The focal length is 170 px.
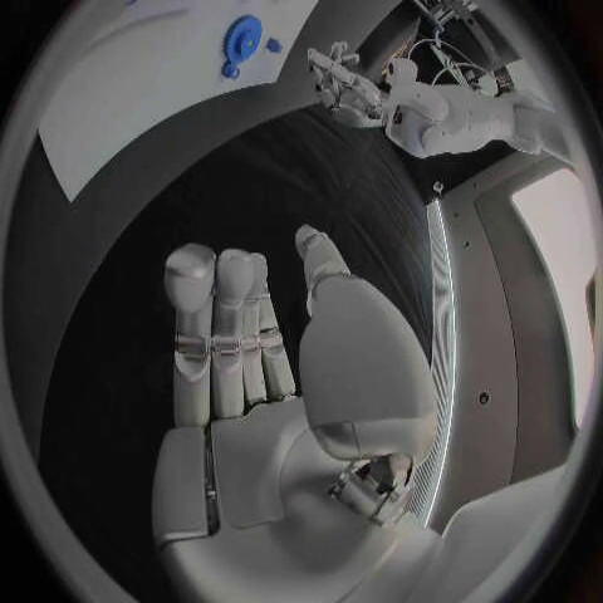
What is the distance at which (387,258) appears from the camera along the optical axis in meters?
1.005

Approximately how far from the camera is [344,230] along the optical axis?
2.766 ft

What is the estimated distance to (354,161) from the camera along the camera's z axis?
3.726 ft

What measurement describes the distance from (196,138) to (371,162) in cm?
164.6

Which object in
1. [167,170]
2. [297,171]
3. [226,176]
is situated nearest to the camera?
[167,170]

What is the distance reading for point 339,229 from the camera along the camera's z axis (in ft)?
2.713

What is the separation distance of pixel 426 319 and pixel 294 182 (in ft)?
4.260

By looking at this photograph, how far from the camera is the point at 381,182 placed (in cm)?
129.7

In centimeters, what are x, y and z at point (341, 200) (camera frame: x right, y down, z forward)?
(25.8, -47.6, 89.9)

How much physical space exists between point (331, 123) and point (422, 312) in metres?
1.477

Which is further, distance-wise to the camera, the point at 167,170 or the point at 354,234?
the point at 354,234

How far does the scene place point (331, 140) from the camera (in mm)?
1045

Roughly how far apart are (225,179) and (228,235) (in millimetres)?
222

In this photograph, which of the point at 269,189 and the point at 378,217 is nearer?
the point at 269,189

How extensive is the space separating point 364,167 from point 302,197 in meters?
0.881

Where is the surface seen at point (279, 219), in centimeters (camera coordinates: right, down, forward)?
(-7.1, -27.5, 66.4)

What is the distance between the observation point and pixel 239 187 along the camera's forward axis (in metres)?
0.605

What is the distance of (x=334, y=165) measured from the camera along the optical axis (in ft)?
3.186

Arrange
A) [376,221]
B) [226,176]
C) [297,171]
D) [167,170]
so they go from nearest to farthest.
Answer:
[167,170]
[226,176]
[297,171]
[376,221]

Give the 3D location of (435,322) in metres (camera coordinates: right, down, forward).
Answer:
(1.270, 0.147, 1.241)

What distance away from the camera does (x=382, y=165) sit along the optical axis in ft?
4.823

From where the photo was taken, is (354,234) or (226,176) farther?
(354,234)

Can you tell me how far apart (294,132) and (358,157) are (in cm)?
65.9
